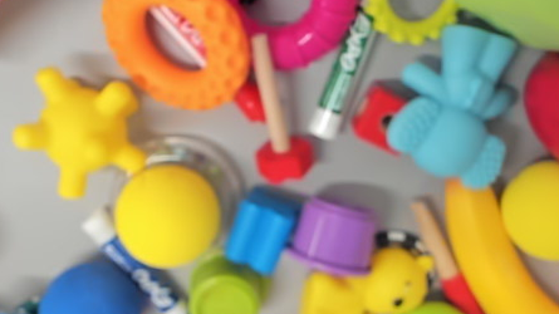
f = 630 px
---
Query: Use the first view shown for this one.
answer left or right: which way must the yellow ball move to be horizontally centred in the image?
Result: right
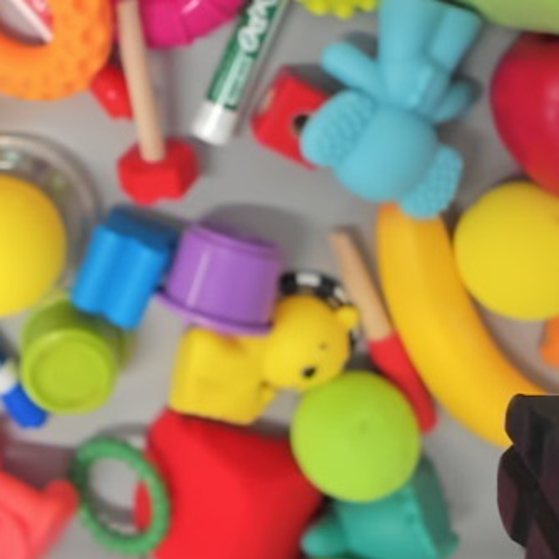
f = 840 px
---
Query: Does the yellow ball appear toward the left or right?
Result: right
